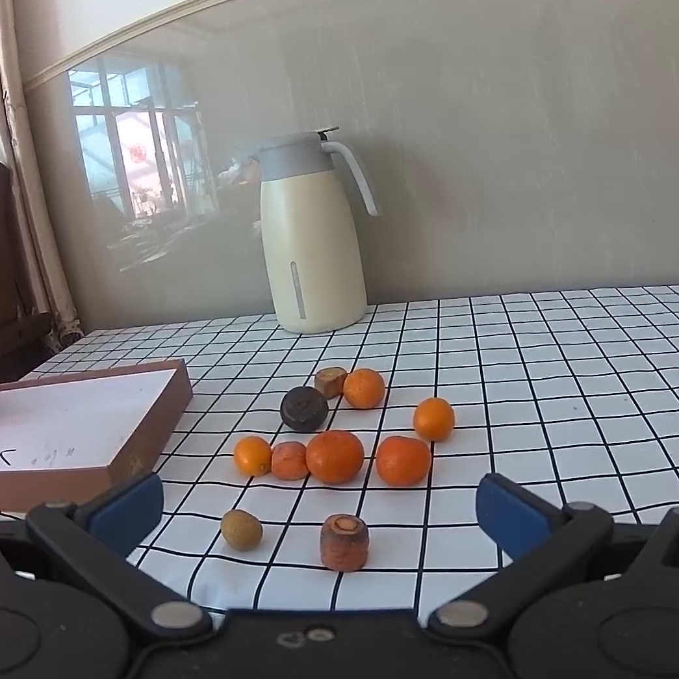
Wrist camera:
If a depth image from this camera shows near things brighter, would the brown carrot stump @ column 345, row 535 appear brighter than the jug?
yes
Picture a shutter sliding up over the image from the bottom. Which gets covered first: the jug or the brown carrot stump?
the brown carrot stump
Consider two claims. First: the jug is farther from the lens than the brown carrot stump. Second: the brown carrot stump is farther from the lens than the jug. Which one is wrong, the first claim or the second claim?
the second claim
